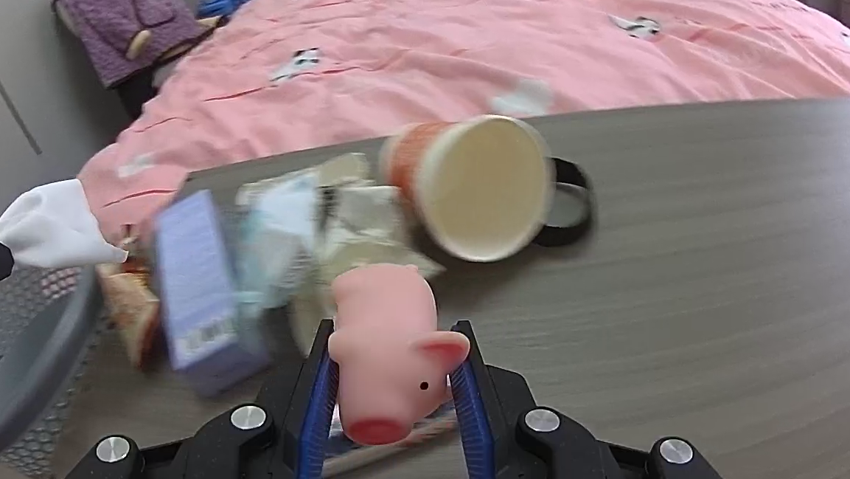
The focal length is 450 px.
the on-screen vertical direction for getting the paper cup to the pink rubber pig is down
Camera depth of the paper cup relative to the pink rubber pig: farther.
